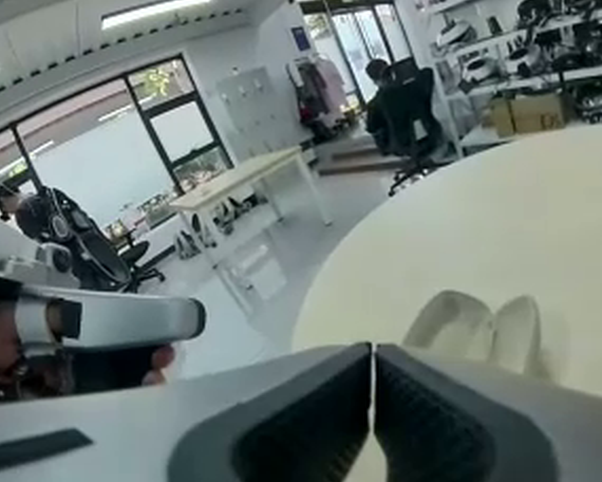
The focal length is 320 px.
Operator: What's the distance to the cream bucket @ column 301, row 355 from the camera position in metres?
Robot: I can't tell, because I don't see any cream bucket.
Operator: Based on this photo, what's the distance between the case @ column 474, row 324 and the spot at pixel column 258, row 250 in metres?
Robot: Somewhere around 2.94 meters.
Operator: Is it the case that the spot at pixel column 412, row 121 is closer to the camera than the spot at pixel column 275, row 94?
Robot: Yes.
